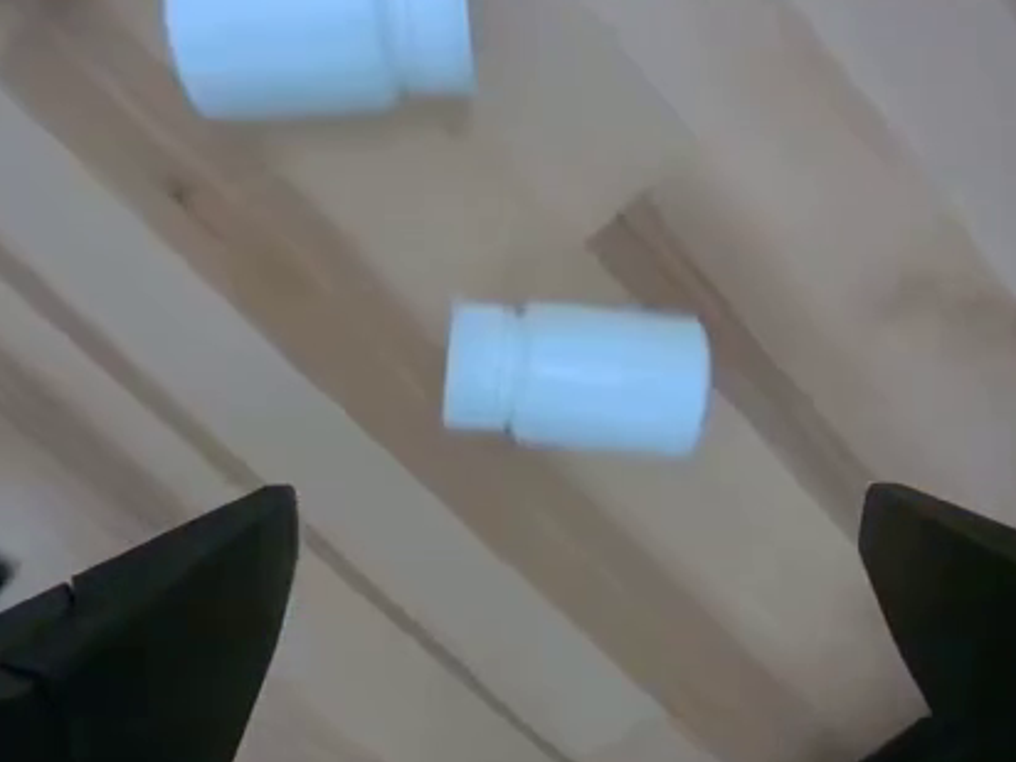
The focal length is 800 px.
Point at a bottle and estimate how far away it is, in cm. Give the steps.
Location: (578, 378)
Edge pixels: (444, 368), (712, 385)
Size in pixels = sqrt((712 - 444)**2 + (385 - 368)**2) = 269 px
Actual size ~ 7.1 cm
Distance = focal length * actual size / size in pixels = 800 * 7.1 / 269 = 21.1 cm
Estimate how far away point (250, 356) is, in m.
0.246
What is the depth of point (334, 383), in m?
0.249
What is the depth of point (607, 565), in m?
0.269
